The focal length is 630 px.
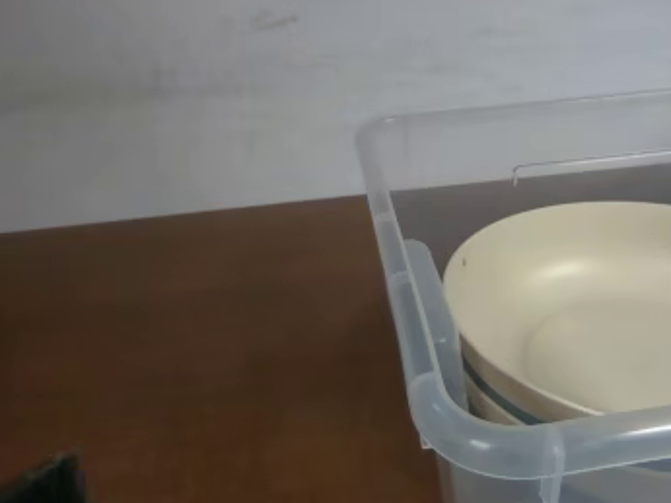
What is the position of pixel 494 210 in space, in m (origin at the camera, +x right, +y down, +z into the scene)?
(0.105, -0.027, 0.408)

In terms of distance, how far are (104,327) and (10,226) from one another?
0.246m

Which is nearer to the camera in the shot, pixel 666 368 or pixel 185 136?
pixel 666 368

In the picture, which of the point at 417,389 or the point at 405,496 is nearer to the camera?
the point at 417,389

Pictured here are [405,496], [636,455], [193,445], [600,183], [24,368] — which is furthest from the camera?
[24,368]

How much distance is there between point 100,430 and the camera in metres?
0.370

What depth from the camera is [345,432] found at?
343 mm

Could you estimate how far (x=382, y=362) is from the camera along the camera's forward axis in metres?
0.391

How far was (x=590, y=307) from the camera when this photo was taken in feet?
1.191

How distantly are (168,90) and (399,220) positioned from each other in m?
0.291

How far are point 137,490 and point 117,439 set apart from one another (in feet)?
0.144

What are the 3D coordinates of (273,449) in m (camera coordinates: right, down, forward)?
(-0.032, 0.106, 0.339)

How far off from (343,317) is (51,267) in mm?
275

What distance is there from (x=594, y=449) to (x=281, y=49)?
48.0cm

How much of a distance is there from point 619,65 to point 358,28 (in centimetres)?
24.9

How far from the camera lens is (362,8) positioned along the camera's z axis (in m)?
0.557

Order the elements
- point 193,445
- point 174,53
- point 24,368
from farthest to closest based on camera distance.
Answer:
point 174,53 > point 24,368 > point 193,445

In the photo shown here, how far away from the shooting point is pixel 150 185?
0.626 meters

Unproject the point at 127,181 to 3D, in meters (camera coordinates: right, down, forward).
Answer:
(-0.196, -0.067, 0.626)

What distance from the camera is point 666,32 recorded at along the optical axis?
56.2cm

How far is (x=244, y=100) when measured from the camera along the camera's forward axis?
592 mm

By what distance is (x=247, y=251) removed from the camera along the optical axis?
54.5cm

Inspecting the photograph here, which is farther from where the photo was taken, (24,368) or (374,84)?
(374,84)
